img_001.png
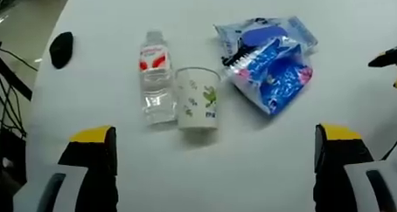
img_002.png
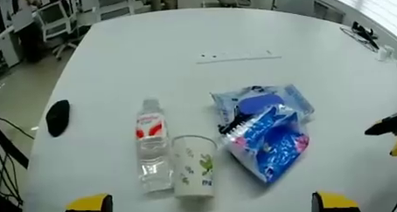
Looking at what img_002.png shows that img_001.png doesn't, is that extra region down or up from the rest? Up
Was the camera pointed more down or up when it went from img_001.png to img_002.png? Up
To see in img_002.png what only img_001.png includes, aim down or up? Down
